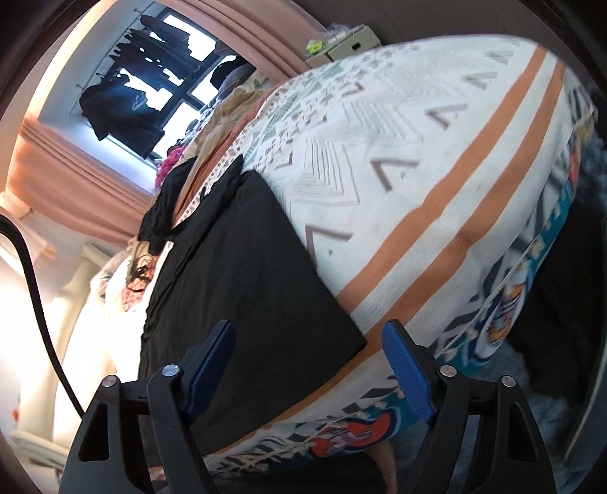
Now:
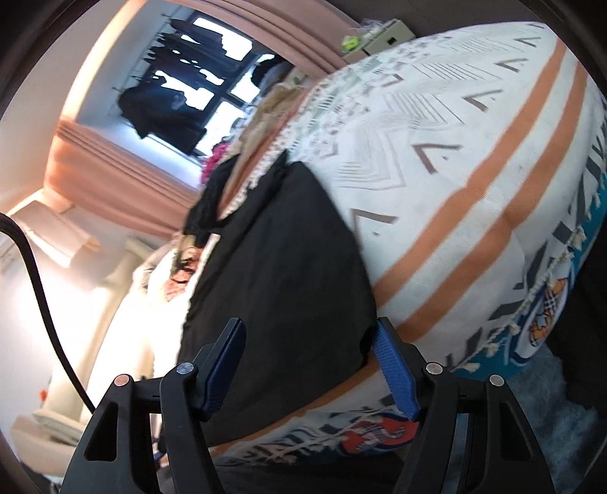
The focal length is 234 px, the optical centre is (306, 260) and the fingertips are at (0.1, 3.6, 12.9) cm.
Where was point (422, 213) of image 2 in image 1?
[377, 232]
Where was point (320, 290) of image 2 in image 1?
[274, 311]
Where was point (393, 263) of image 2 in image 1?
[348, 282]
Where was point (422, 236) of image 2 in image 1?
[376, 255]
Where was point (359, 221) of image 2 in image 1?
[313, 238]
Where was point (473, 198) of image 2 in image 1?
[429, 218]
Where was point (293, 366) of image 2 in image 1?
[251, 388]
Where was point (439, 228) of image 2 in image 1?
[393, 248]
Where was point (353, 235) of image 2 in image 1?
[308, 252]
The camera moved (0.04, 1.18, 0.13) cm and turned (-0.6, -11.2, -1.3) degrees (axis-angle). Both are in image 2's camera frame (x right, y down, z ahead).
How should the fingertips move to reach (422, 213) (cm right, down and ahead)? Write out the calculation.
Same point in image 1: (377, 232)
Lens distortion: too large to triangulate
Estimated depth: about 14.0 cm
Right of the camera: about 7.8 cm
Down from the camera: about -3.1 cm
From the fingertips = (right, down, depth) - fingertips = (7.8, -3.1, 14.0) - (0.1, 3.6, 12.9) = (7.7, -6.7, 1.1) cm
Between the fingers? no
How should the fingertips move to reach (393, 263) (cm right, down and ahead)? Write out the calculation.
Same point in image 1: (348, 282)
Lens distortion: small
Without the rotation = (348, 282) rotated by (0.6, 11.2, 1.3) degrees = (397, 282)
Shift in y = 282 - 263 = 19 px
Pixels from centre = 282 - 260 = 22 px
Depth = (focal length * move down - pixels from centre * move ahead) / shift = (234 * 1.18 - 22 * 0.13) / 19 = (276.12 - 2.86) / 19 = 273.26 / 19 = 14.4 cm
Right of the camera: about 5.7 cm
Down from the camera: about 0.2 cm
From the fingertips = (right, down, depth) - fingertips = (5.7, 0.2, 14.4) - (0.1, 3.6, 12.9) = (5.6, -3.4, 1.5) cm
Between the fingers? no
